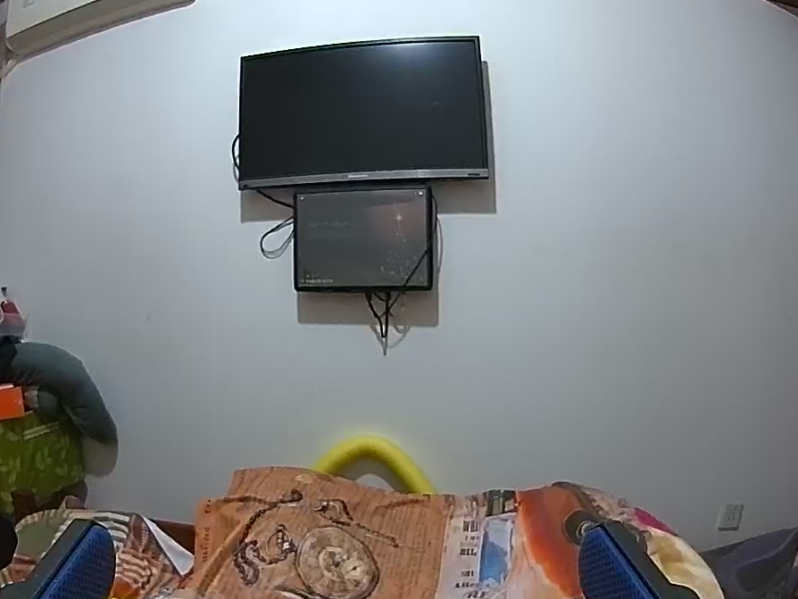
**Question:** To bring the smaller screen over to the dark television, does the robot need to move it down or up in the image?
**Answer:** up

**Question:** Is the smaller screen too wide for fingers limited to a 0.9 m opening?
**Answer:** nope

